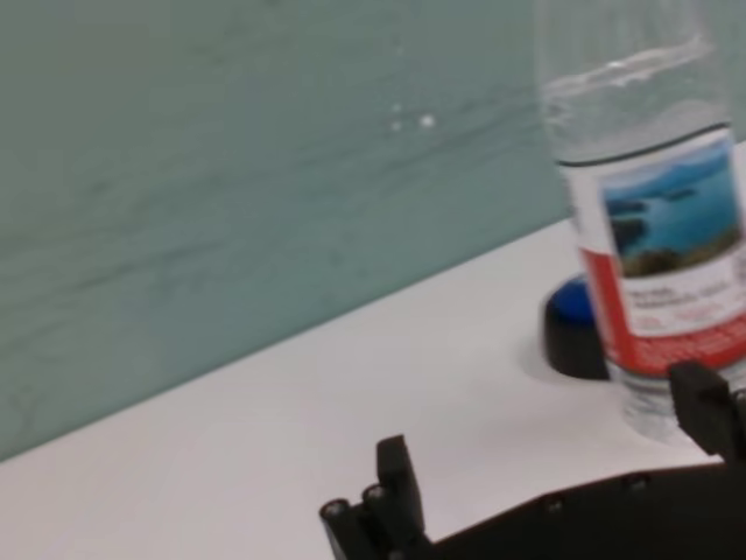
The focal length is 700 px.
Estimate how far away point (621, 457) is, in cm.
29.5
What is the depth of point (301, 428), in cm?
41.7
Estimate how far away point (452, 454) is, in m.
0.339
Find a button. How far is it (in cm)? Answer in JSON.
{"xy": [574, 328], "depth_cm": 35.2}
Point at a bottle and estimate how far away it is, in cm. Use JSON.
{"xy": [659, 232], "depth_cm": 25.2}
